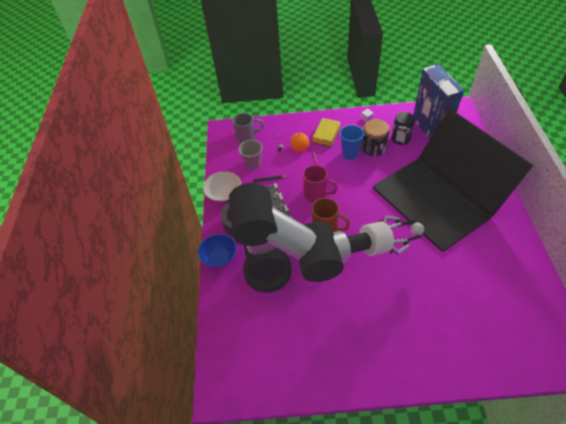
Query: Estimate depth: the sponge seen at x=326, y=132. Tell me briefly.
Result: 1.60 m.
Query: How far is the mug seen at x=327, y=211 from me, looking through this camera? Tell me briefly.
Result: Close to 1.38 m.
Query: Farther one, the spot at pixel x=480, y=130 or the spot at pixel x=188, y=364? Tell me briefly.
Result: Probably the spot at pixel x=188, y=364.
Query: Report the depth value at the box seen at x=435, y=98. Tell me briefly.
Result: It's about 1.48 m away.
